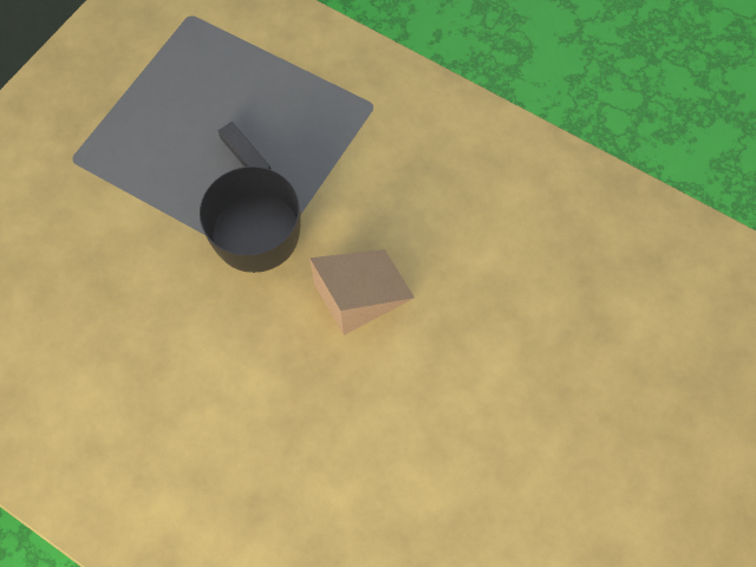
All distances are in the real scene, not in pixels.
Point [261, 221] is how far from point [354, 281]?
5.8 in
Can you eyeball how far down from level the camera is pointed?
67°
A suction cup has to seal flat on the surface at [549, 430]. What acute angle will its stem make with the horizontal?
90°
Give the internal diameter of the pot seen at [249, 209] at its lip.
4.1 in
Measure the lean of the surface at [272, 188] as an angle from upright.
7°
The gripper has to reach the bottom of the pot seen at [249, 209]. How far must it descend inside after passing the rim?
2.1 in
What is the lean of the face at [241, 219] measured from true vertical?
90°
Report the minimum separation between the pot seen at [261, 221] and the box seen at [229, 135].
0.5 in
